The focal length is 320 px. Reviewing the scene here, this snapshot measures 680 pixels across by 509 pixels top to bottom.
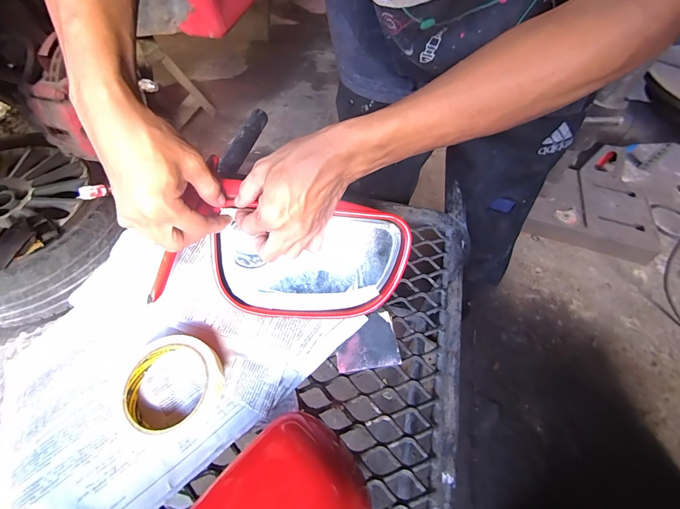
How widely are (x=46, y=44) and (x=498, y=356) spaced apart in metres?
1.220

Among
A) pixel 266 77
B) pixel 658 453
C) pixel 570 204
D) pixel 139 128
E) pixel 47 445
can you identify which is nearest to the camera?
pixel 139 128

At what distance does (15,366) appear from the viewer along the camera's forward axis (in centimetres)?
37.8

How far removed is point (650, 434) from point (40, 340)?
1250mm

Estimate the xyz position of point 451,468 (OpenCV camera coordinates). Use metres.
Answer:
(0.105, 0.201, 0.298)

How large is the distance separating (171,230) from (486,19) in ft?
1.074

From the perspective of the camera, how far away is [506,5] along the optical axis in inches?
10.66

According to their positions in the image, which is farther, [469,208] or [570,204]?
[570,204]

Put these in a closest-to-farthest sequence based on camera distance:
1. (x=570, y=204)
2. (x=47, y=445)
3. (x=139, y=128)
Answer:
(x=139, y=128) < (x=47, y=445) < (x=570, y=204)

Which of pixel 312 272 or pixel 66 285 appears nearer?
pixel 312 272

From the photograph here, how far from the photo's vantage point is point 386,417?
324 mm

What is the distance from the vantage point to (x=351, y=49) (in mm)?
402

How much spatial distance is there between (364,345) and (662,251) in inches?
50.76

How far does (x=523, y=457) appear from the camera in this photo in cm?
77.2

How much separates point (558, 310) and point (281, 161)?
1081mm

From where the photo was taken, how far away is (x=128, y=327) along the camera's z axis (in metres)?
0.363

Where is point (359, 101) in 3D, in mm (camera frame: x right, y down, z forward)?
(26, -211, 439)

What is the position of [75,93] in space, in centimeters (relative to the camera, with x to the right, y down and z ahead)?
(-17.9, -11.0, 21.5)

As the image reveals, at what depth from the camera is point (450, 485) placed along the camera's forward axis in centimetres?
29.1

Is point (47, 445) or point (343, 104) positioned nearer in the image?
point (47, 445)

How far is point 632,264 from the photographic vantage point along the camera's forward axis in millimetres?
1137

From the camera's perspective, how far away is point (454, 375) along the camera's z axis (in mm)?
347

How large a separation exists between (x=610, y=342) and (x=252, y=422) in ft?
3.598
